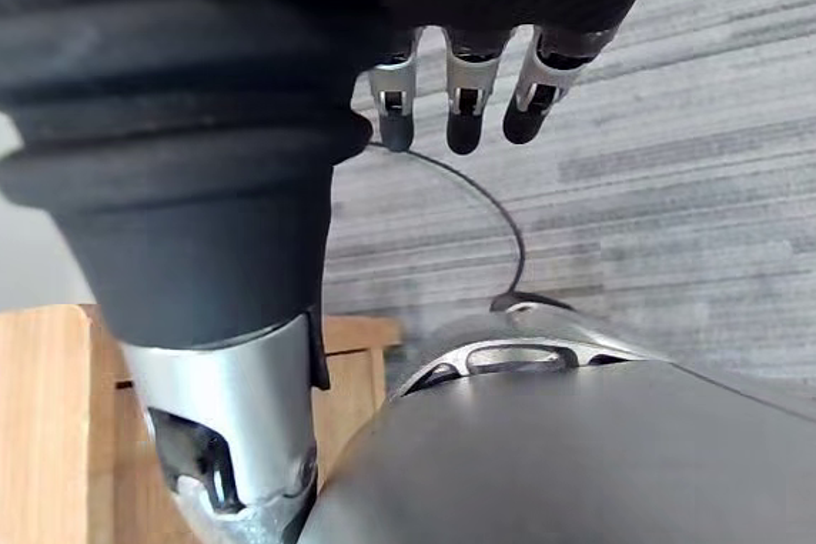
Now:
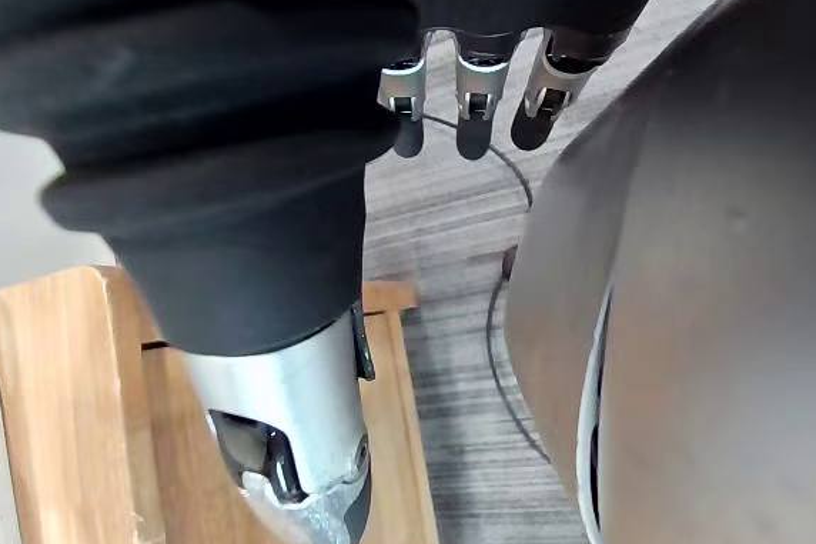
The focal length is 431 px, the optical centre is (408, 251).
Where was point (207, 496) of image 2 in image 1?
[164, 541]
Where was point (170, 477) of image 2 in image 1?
[128, 522]
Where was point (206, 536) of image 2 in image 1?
out of view
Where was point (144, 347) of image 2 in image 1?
[118, 387]
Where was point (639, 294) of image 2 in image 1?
moved
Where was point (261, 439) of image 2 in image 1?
on the gripper
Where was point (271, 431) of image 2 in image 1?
on the gripper
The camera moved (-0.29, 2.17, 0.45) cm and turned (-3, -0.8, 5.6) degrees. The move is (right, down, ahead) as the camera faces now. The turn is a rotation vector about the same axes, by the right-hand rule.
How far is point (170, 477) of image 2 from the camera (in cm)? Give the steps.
Same point in image 1: (128, 522)
Lens distortion: small
Without the rotation = (128, 522) rotated by (3, 0.8, -5.6) degrees = (171, 514)
Parallax in y = 514 - 477 = 37 px
Pixels from centre = 514 - 251 = 263 px
Depth = (focal length · move down - pixels from centre · move ahead) / parallax = (431 · 2.17 - 263 · 0.45) / 37 = (935.27 - 118.35) / 37 = 816.92 / 37 = 22.1 cm
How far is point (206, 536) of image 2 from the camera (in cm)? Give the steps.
Same point in image 1: out of view, so can't triangulate
Depth by eye ≈ 22.8 cm
